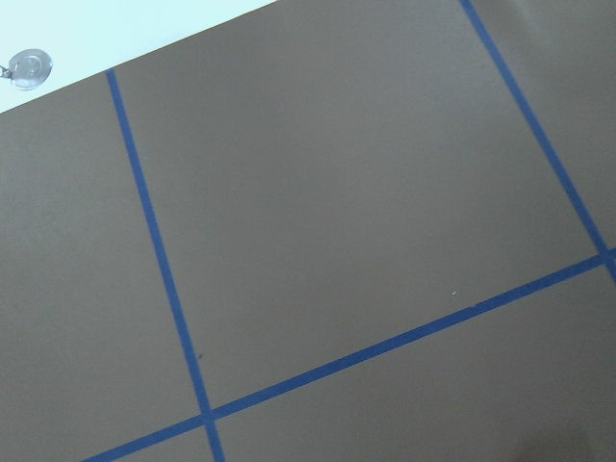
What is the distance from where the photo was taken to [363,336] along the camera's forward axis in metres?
0.43

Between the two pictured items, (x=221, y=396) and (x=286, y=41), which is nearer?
(x=221, y=396)

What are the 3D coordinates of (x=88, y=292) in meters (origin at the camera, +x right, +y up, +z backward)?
(-0.225, -0.061, -0.457)

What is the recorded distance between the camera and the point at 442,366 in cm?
42.1

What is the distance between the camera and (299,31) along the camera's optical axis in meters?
0.51

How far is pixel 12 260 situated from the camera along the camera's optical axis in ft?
1.54

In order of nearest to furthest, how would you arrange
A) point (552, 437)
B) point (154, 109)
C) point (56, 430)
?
1. point (552, 437)
2. point (56, 430)
3. point (154, 109)

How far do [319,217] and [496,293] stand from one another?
18.9cm

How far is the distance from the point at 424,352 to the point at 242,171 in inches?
10.25

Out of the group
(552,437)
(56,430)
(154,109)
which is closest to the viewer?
(552,437)

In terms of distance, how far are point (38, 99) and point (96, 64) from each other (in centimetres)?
7.7

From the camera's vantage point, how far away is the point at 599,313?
1.387ft

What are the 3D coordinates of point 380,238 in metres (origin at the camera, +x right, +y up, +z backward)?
(0.073, -0.005, -0.452)

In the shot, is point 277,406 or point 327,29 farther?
point 327,29

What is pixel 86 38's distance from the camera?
52.6cm

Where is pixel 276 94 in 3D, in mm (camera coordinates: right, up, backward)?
(-35, 153, -495)

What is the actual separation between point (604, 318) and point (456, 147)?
216 millimetres

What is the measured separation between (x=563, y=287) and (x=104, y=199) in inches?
18.72

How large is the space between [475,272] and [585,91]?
0.763 feet

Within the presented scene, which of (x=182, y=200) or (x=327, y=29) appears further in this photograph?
(x=327, y=29)

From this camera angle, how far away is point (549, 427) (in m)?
0.40

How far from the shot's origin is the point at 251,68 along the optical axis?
504mm

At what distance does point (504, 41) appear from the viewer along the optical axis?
1.614 feet
